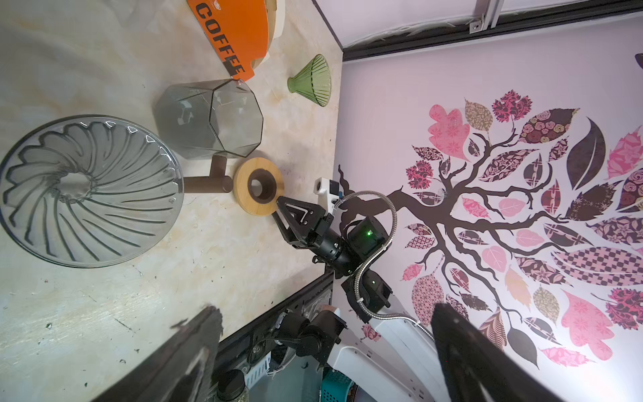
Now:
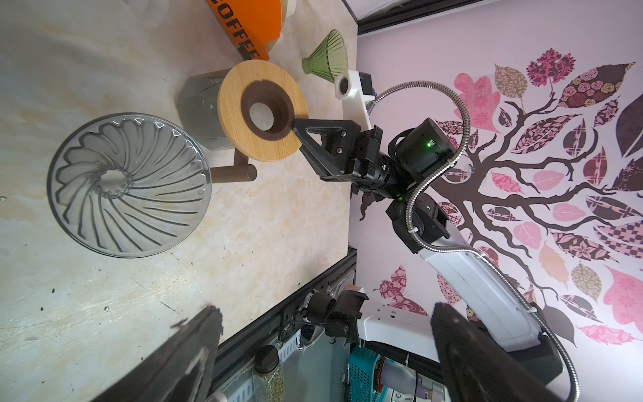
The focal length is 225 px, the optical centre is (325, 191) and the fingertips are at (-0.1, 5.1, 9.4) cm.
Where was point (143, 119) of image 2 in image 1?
[114, 123]
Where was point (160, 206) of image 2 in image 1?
[125, 213]
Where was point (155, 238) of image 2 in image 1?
[115, 247]
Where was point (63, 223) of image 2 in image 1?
[8, 226]
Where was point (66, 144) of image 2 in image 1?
[23, 142]
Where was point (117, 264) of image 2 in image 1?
[68, 275]
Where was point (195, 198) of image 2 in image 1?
[164, 207]
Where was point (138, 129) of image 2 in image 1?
[108, 133]
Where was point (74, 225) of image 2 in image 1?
[22, 229]
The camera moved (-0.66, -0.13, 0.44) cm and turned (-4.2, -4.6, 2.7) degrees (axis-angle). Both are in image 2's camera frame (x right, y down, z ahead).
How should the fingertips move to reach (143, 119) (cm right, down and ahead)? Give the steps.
In image 1: (114, 123)
Lens distortion: small
Without the rotation = (114, 123) rotated by (4.2, 4.6, -2.7) degrees = (138, 119)
Shift in x = 138 - 143 = -5 px, too small to triangulate
Depth: about 17.8 cm
Right of the camera: about -14.5 cm
Down from the camera: about -5.3 cm
Offset = (right, down, depth) - fingertips = (-14.5, -5.3, 17.8) - (-0.1, 5.1, 9.4) = (-14.4, -10.4, 8.4) cm
Would the fingertips close on that exact spot? no
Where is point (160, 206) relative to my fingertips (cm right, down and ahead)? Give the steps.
In image 1: (125, 213)
Lens distortion: small
Without the rotation = (125, 213) rotated by (4.2, 4.6, -2.7) degrees = (157, 204)
Shift in x = 157 - 160 = -3 px, too small to triangulate
Depth: about 22.3 cm
Right of the camera = (x - centre x) * depth / focal length = (160 - 325) * 22.3 / 225 = -16.4 cm
Down from the camera = (y - centre y) * depth / focal length = (206 - 191) * 22.3 / 225 = 1.5 cm
Offset = (right, down, depth) - fingertips = (-16.4, 1.5, 22.3) - (-0.1, 5.1, 9.4) = (-16.3, -3.6, 12.9) cm
Would the fingertips close on that exact spot? no
